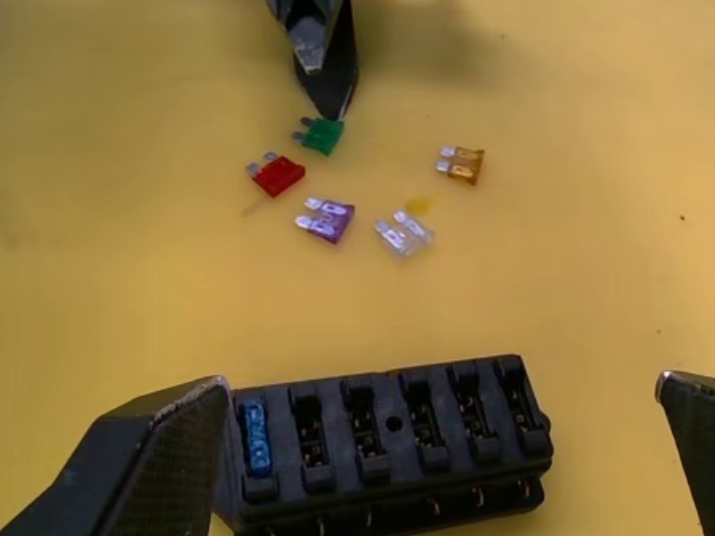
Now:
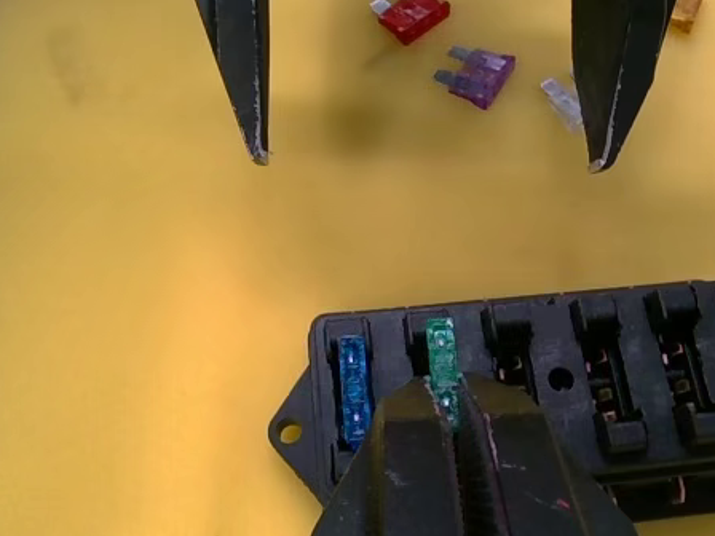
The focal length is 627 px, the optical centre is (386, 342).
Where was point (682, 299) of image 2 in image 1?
[468, 368]
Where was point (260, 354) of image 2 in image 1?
hidden
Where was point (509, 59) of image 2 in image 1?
[350, 207]
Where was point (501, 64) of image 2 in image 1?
[344, 211]
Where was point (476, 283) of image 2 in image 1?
[336, 368]
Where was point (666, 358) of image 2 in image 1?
[462, 407]
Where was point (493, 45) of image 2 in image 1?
[338, 197]
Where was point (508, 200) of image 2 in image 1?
[355, 307]
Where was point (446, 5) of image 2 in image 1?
[302, 168]
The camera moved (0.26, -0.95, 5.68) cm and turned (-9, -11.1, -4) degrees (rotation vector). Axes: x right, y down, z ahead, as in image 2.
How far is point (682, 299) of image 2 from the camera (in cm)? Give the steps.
In image 1: (468, 368)
Lens distortion: small
Corrected for the turn = (468, 368) rotated by (9, 11.1, 4) degrees = (599, 278)
Disparity in x = 599 - 682 = -83 px
Pixels from centre = 599 - 386 = 213 px
Depth = (focal length * move right - pixels from centre * move ahead) / disparity = (627 * 0.26 - 213 * 5.68) / (-83) = (163.02 - 1209.84) / (-83) = -1046.82 / (-83) = 12.6 cm
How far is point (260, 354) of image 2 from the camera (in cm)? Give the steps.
In image 1: hidden, so can't triangulate
Estimated depth ≈ 14.5 cm
